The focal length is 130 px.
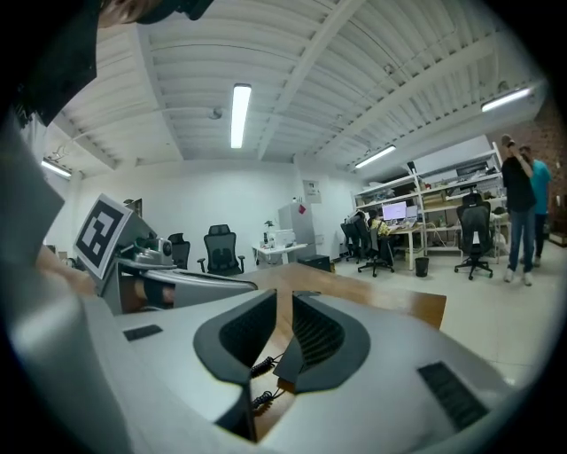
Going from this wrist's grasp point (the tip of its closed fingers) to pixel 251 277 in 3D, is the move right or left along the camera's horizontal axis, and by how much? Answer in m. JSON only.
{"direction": "left", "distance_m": 0.206}

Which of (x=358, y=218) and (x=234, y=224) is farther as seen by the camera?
(x=234, y=224)

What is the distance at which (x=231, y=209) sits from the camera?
260.6cm

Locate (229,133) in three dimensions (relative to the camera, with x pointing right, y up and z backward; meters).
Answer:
(-1.026, 1.686, -2.095)

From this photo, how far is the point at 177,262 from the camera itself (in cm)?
167.8

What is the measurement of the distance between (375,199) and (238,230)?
3885mm

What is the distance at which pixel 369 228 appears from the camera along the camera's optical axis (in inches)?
84.77

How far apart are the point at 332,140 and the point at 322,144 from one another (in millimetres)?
275

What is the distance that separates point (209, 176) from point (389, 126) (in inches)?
157.17

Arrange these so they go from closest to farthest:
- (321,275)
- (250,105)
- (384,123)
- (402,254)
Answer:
(321,275), (250,105), (384,123), (402,254)

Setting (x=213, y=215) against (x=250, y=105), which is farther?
(x=213, y=215)

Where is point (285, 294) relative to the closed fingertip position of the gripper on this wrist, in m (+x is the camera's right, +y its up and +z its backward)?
(0.013, -0.255, -0.433)

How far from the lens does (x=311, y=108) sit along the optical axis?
1746 mm

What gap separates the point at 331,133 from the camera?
2.43 meters

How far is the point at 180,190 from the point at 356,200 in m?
4.64

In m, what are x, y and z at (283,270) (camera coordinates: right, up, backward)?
(-0.008, -0.326, -0.898)

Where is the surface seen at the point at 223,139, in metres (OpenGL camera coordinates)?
(-1.192, 1.664, -2.238)

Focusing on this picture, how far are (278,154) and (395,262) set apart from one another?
142.86 inches

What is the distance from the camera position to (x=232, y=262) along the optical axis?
2.00 metres

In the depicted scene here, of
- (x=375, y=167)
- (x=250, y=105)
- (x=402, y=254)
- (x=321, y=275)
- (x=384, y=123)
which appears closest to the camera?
(x=321, y=275)

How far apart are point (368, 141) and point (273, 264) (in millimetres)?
3585

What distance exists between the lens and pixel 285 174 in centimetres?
315.2

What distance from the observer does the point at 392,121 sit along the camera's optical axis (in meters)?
1.84

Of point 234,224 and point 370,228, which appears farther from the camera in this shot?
point 234,224

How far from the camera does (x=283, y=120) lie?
1.99 meters

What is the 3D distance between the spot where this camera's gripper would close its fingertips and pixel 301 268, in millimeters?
838

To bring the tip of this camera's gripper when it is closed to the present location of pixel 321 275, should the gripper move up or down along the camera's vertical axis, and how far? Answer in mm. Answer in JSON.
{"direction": "down", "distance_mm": 234}
